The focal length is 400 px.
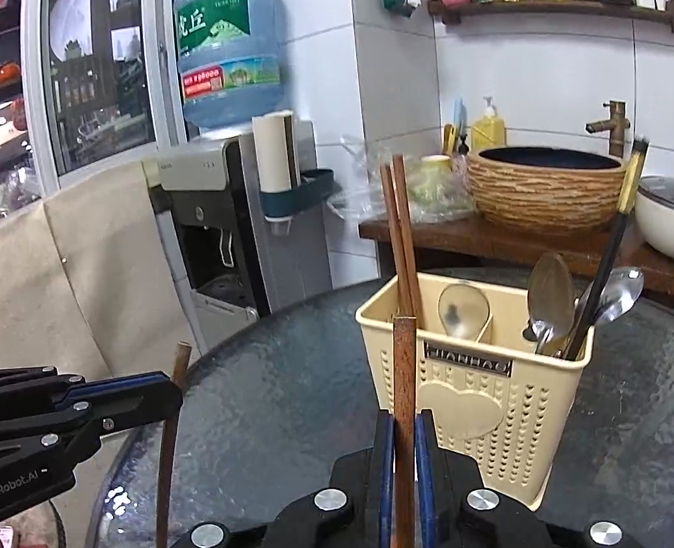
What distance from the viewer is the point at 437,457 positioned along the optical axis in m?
0.092

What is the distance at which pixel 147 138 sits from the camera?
1.036 m

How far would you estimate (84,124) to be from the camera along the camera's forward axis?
2.943 feet

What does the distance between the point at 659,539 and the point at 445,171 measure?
2.879ft

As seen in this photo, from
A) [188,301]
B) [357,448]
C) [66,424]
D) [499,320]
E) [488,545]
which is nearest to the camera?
[488,545]

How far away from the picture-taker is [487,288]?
262 mm

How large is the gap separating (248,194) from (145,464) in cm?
64.7

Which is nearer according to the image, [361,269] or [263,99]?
[263,99]

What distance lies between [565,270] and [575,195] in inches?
21.93

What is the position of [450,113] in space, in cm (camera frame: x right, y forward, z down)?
(33.8, 115.3, -51.3)

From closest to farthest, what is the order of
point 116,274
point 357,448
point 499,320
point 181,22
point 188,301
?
point 499,320
point 357,448
point 181,22
point 116,274
point 188,301

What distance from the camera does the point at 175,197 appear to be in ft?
3.296

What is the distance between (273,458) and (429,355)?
209 millimetres

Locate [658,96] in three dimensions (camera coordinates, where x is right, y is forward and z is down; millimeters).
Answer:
(808, 726, -509)

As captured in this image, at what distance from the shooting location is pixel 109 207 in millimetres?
938

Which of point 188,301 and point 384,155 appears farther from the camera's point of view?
point 188,301

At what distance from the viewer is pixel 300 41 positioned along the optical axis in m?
0.909

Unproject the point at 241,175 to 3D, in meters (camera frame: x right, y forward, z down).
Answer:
(-0.215, 0.856, -0.218)

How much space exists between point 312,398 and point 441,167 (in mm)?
710

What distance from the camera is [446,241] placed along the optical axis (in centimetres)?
81.9

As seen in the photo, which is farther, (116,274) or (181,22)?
(116,274)

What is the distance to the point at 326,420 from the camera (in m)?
0.384

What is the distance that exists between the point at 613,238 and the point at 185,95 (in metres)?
0.977
